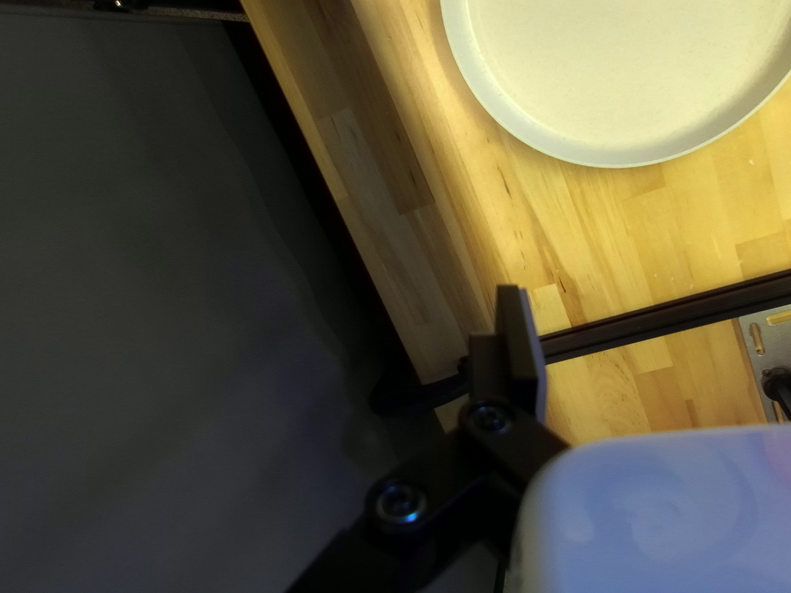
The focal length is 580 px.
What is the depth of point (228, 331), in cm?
49.3
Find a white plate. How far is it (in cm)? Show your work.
Location: (617, 81)
Edge pixels: (468, 83), (781, 83)
Span in the image = 781 − 468 = 313 px
Real span ≈ 21.4 cm
Depth = focal length × real span ÷ span in the image = 580 × 21.4 ÷ 313 = 39.7 cm
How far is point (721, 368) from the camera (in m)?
0.491
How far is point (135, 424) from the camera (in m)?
0.386
